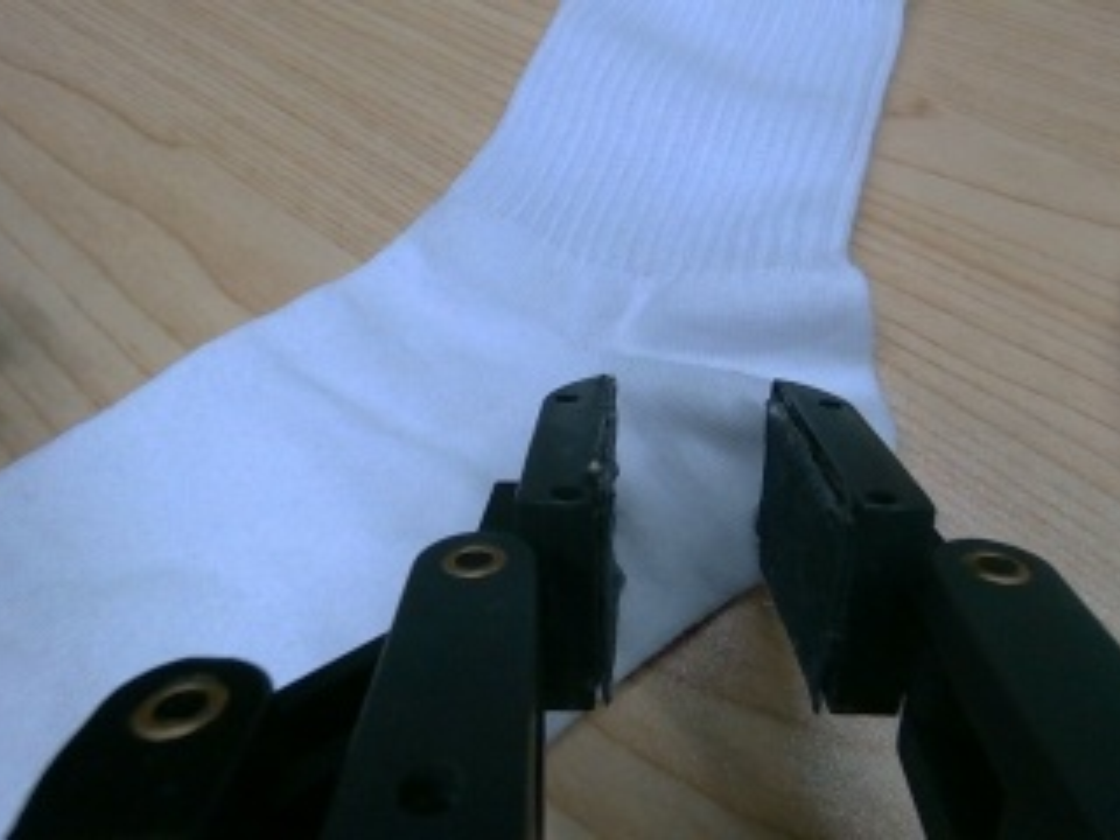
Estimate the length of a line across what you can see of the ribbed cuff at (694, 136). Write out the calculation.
Actual size ≈ 7.1 cm
Edges: (495, 136), (869, 136)
Size in pixels = 869 - 495 = 374 px
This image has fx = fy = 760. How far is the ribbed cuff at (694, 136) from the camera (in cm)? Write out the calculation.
Depth = focal length * actual size / size in pixels = 760 * 7.1 / 374 = 14.4 cm
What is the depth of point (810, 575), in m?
0.08
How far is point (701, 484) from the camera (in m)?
0.10
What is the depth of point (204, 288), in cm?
13.6
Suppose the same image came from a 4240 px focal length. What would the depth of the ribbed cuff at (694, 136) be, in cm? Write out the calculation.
Depth = focal length * actual size / size in pixels = 4240 * 7.1 / 374 = 80.5 cm
